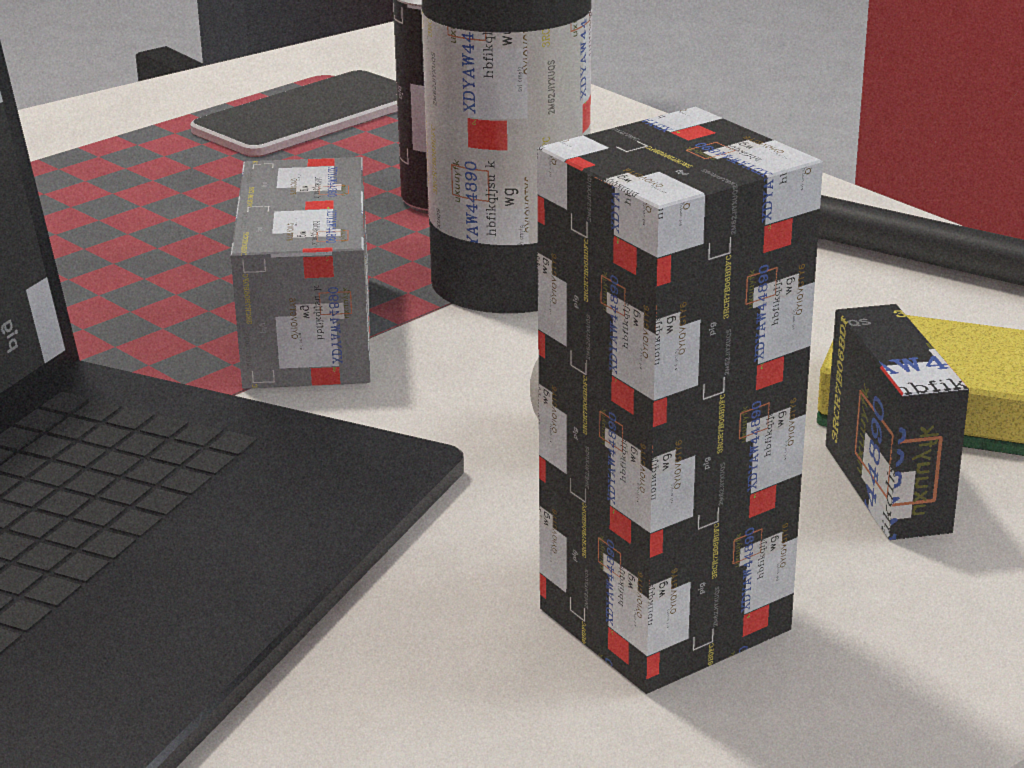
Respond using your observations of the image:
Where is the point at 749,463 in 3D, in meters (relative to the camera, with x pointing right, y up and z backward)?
(0.088, -0.030, -0.708)

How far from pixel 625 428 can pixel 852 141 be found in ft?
8.063

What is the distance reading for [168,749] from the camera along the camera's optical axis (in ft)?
2.234

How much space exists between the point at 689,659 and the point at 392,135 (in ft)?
2.026

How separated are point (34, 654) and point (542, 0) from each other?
0.415 meters

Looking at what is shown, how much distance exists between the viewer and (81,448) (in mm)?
871

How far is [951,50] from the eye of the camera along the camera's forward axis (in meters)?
2.354

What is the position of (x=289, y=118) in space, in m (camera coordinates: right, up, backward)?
(-0.149, 0.177, -1.275)

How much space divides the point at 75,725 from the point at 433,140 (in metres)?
0.416

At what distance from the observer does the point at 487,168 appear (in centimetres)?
98.5

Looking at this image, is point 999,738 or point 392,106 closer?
point 999,738

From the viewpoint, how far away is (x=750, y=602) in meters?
0.740

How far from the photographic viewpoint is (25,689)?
712 mm

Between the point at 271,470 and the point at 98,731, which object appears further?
the point at 271,470

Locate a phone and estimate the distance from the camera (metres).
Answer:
[300,114], 1.281 metres

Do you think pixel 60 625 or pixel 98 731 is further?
pixel 60 625

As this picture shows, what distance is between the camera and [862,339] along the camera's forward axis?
2.728ft

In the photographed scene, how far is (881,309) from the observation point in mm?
858
